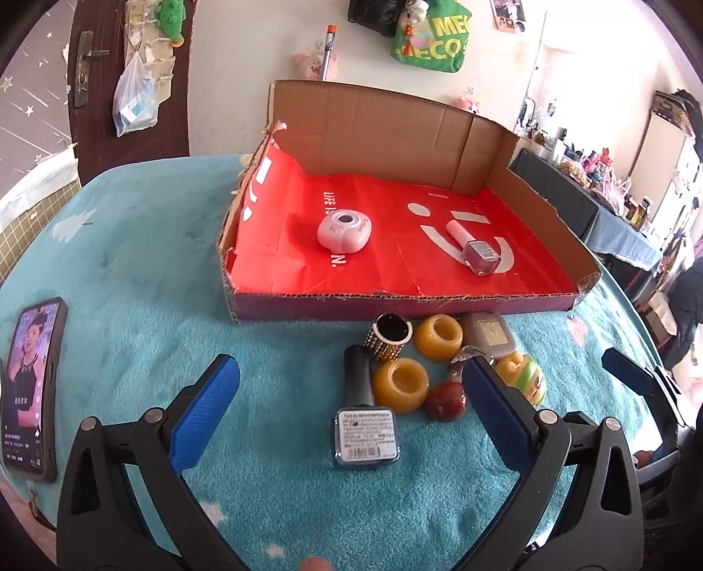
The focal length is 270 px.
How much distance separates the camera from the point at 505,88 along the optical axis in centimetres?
98.1

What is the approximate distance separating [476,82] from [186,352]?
1.529m

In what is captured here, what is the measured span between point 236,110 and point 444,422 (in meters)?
1.464

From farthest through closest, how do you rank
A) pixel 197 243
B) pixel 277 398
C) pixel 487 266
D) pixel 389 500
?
pixel 487 266, pixel 197 243, pixel 277 398, pixel 389 500

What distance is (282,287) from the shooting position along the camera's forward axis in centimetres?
19.4

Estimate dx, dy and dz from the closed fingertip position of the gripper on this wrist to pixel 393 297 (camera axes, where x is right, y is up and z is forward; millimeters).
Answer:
(27, 25, 34)

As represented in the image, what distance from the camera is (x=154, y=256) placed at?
209 mm

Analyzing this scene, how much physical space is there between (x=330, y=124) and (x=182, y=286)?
271mm

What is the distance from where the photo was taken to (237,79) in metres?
0.962

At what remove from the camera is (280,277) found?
0.653ft

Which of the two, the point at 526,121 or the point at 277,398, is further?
the point at 526,121

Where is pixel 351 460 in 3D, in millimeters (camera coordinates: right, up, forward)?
(1, -88, 112)

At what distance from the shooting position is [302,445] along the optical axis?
12.9 cm

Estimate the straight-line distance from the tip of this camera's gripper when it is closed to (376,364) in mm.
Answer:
45

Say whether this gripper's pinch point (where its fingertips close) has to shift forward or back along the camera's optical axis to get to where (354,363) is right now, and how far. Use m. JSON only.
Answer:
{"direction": "forward", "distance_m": 0.029}

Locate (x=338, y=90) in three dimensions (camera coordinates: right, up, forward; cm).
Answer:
(-1.4, 24.4, 28.5)

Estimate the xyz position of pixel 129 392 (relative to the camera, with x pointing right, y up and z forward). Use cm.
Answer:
(-14.2, -7.2, 12.1)

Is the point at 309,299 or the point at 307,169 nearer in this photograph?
the point at 309,299

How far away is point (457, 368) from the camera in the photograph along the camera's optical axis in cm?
16.0

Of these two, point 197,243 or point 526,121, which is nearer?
point 197,243

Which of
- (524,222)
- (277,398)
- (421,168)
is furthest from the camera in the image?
(421,168)

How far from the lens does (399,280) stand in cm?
23.0

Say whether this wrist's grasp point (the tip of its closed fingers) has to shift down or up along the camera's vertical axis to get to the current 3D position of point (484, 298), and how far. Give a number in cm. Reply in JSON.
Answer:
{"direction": "up", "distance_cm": 2.2}

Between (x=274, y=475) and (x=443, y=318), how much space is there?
0.506 feet

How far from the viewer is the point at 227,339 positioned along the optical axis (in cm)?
16.8

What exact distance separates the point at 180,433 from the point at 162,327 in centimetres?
13.4

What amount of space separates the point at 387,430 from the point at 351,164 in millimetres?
342
